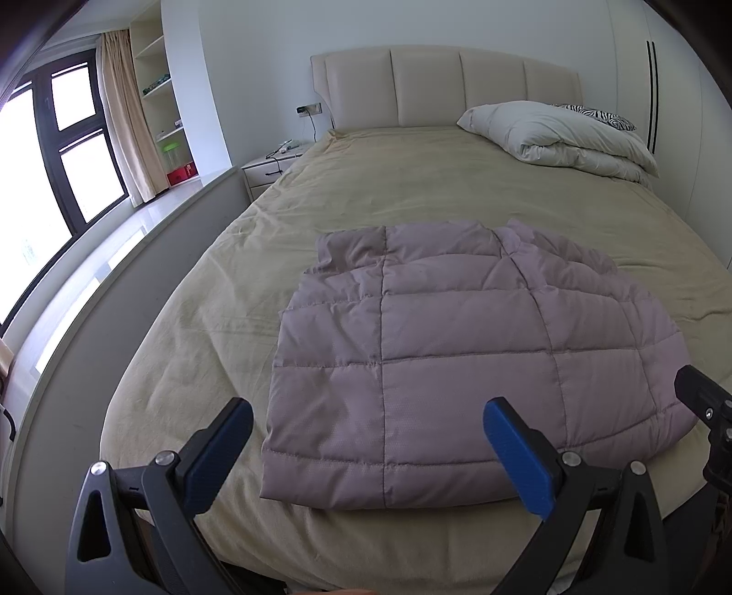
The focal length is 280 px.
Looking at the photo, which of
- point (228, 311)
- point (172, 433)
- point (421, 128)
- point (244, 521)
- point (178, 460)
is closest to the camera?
point (178, 460)

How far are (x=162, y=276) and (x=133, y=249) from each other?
224mm

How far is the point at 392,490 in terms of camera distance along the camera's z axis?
0.518 ft

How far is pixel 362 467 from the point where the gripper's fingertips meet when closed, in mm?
74

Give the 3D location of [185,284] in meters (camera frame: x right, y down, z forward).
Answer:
(-0.356, -0.063, 0.469)

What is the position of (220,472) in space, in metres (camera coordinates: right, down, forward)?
(-0.049, 0.052, 0.075)

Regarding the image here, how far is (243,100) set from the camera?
4.715 ft

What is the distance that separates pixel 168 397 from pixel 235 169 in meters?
1.808

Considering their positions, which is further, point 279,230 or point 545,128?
point 545,128

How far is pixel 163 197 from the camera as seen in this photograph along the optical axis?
148.1cm

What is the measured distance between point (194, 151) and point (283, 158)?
73.1 centimetres

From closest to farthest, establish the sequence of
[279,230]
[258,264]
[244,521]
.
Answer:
[244,521], [258,264], [279,230]

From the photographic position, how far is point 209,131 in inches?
54.52

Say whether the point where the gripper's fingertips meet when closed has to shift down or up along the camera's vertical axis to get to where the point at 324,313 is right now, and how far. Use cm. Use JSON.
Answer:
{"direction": "up", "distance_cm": 3.8}

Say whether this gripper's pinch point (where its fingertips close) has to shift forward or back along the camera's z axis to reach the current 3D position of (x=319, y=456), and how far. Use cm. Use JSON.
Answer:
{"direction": "forward", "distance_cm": 4.6}

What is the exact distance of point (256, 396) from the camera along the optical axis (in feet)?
0.896

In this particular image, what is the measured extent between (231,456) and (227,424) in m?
0.012

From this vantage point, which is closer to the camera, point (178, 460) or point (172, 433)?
point (178, 460)

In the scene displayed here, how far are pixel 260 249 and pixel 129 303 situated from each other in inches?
35.10

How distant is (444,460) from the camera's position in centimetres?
16.1

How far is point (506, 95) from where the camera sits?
3.929 ft

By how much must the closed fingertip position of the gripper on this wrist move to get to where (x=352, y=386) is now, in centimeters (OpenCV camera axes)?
(-1.1, 1.7, 7.6)

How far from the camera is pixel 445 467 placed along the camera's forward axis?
0.521ft

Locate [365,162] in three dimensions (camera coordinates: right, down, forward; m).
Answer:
(-0.005, -0.563, 0.921)

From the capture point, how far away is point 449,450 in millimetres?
163

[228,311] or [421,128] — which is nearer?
[228,311]

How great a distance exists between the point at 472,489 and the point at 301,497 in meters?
0.118
